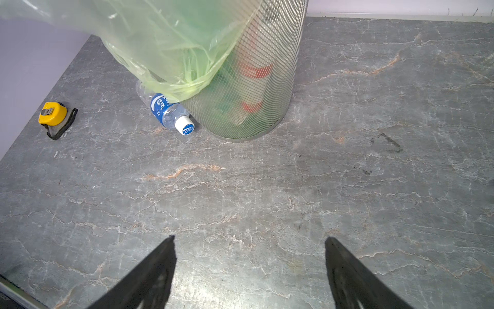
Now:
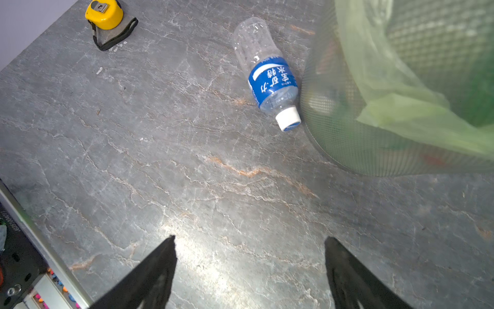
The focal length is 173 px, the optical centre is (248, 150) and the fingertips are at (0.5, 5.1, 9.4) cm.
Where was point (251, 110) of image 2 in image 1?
[167, 132]
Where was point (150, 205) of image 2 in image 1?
[108, 231]
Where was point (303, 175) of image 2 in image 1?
[212, 158]
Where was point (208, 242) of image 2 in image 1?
[155, 237]
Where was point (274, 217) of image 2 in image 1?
[198, 196]
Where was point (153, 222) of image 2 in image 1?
[112, 242]
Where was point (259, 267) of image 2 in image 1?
[195, 237]
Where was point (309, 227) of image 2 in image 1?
[224, 191]
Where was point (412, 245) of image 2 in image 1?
[295, 170]
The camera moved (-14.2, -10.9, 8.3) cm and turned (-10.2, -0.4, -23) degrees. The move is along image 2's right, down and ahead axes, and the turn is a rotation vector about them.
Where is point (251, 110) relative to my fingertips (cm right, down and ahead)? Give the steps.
In image 1: (167, 132)
Lens distortion: small
With the camera's turn undone = (167, 132) rotated by (10.2, 0.4, 23) degrees = (185, 69)
Shift in x = 185 - 251 = -66 px
Pixels from centre = 185 - 248 = -63 px
Depth = (focal length * move right - pixels from centre * move ahead) / shift = (173 * (-14.2) - (-63) * 8.3) / (-66) = (-2456.6 - (-522.9)) / (-66) = -1933.7 / (-66) = 29.3 cm
Right of the camera: about 0.6 cm
Down from the camera: about -6.3 cm
From the fingertips = (right, down, depth) - fingertips = (0.6, -6.3, 29.3) - (0.5, 5.1, 9.4) = (0.1, -11.4, 19.9) cm
Would the fingertips close on that exact spot? no
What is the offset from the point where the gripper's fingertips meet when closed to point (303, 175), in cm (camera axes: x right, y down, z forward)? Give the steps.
In image 1: (212, 158)
Lens distortion: small
With the camera's turn undone = (212, 158) rotated by (10.2, 0.4, 23) degrees = (219, 113)
Shift in x = 219 - 303 = -84 px
Pixels from centre = 219 - 248 = -29 px
Depth = (focal length * move right - pixels from centre * move ahead) / shift = (173 * (-14.2) - (-29) * 8.3) / (-84) = (-2456.6 - (-240.7)) / (-84) = -2215.9 / (-84) = 26.4 cm
Right of the camera: about 8.5 cm
Down from the camera: about 3.6 cm
From the fingertips = (right, down, depth) - fingertips = (8.5, 3.6, 26.4) - (0.5, 5.1, 9.4) = (8.0, -1.5, 17.0) cm
Would the fingertips close on that exact spot? no
